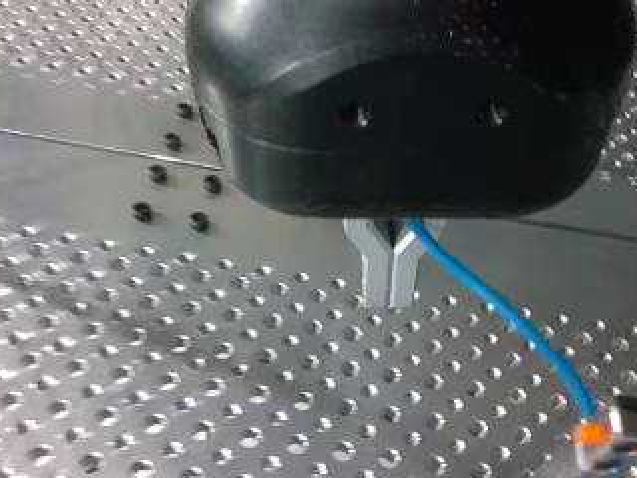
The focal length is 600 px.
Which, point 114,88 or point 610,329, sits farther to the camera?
point 114,88

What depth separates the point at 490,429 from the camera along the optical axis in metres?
0.27

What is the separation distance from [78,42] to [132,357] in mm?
255

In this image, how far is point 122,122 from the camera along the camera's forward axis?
0.38 meters

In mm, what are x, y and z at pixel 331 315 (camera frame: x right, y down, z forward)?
(7, 39, 305)

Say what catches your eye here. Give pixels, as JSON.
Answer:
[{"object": "blue cable", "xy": [498, 309]}]

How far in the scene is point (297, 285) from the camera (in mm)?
312

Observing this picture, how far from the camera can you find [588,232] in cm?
36.3

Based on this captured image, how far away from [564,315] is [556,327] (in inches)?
0.43

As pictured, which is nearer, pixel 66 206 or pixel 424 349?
pixel 424 349

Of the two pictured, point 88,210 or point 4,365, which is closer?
point 4,365

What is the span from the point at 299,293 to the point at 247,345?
40mm

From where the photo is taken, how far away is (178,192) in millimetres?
345

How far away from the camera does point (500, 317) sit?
313 mm

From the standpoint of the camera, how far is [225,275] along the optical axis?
31.1cm

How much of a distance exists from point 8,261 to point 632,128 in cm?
41.5

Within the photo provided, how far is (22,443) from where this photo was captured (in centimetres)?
24.5

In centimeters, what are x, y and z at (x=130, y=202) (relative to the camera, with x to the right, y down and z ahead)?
(-10.3, -2.0, 33.7)
